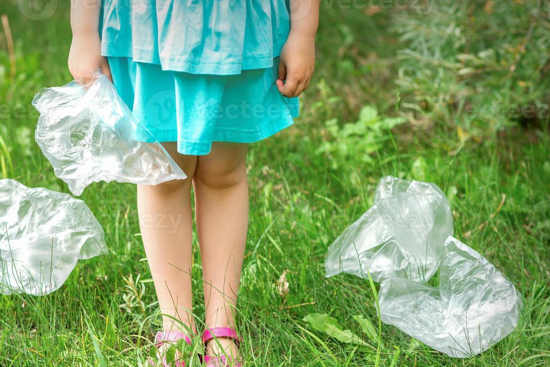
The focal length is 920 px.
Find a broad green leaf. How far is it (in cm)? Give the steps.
Pixel: (332, 328)
Opposite edges: (306, 315), (368, 345)
Size in pixels = sqrt((368 - 306)^2 + (345 - 315)^2) = 69 px
Actual size ≈ 10.1 cm
Distance from the camera = focal length * actual size / size in pixels = 920 * 10.1 / 69 = 134.7 cm
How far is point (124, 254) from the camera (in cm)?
154.5
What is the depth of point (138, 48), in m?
1.20
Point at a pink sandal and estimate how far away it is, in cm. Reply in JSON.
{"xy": [221, 360], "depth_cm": 126.1}
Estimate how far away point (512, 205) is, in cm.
165.1
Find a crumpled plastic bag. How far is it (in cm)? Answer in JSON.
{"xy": [17, 235], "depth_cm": 149.2}
